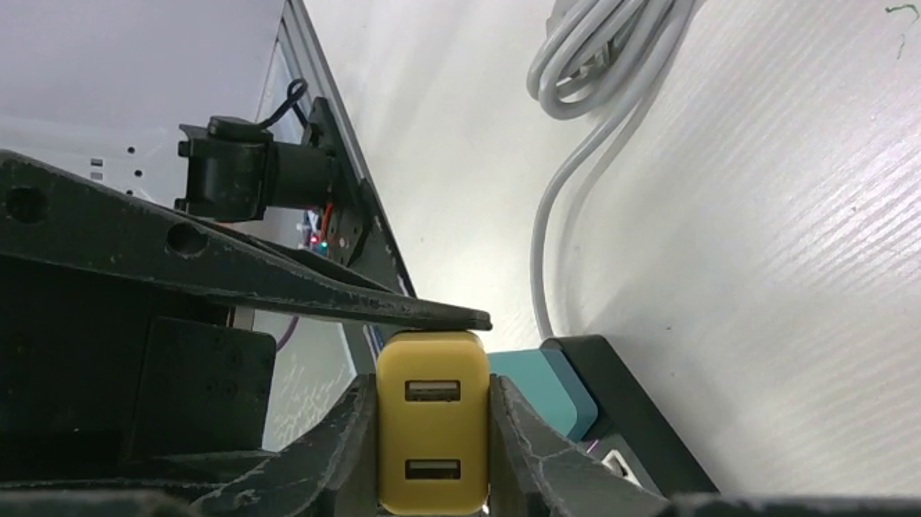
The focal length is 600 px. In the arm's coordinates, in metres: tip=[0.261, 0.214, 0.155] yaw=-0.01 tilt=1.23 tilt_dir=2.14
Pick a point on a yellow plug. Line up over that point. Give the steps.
Yellow plug: at (433, 363)
Going straight down, the gripper lands at: (763, 366)
Error right in the image: about 0.014 m (as if seen from straight overhead; perspective puts the point's pixel left of the landing spot)
Error up in the image: about 0.006 m
Image right, in the arm's axes = (cos(yaw), sin(yaw)) = (cos(-0.01), sin(-0.01)) = (1.000, -0.010)
Image up, in the arm's axes = (-sin(yaw), cos(yaw)) = (0.010, 1.000)
Move = error right * image right + error up * image up = 0.014 * (1.000, -0.010) + 0.006 * (0.010, 1.000) = (0.014, 0.006) m
Target = tip + move = (0.261, 0.214) + (0.014, 0.006) = (0.275, 0.220) m
Length of the move = sqrt(0.014^2 + 0.006^2) = 0.015 m
Already lined up (within 0.02 m)? 0.015 < 0.02, so yes
